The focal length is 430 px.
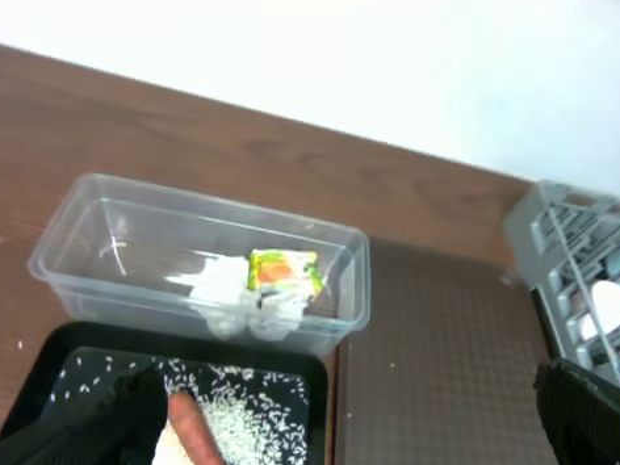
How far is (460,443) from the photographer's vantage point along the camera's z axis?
47.2cm

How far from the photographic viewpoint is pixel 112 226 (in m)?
0.528

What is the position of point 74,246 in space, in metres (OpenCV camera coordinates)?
(-0.246, 0.014, 0.469)

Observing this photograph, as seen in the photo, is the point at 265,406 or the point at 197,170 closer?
the point at 265,406

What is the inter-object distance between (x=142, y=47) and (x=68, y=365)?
50.1cm

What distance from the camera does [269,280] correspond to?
51.3 centimetres

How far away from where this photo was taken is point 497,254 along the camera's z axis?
68.5 centimetres

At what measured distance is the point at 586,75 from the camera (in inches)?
26.07

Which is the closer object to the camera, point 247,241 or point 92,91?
point 247,241

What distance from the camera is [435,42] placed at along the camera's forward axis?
64.9 cm

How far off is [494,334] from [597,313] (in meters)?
0.133

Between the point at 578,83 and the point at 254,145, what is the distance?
553 mm

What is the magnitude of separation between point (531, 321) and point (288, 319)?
0.395 m

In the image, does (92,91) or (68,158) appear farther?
(92,91)

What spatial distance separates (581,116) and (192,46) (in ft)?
2.218

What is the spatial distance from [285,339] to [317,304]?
98mm

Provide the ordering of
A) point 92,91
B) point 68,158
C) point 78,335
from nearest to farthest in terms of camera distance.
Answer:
point 78,335 → point 68,158 → point 92,91

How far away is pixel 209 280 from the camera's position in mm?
501

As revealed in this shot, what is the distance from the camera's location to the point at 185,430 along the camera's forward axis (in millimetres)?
403

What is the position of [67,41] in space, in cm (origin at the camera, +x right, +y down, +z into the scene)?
(-38.1, -30.2, 70.6)

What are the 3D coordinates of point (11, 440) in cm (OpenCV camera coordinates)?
(-4.3, 3.0, 6.5)

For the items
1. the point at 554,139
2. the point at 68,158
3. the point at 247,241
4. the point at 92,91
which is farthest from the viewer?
the point at 554,139

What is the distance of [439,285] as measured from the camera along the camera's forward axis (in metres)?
0.610
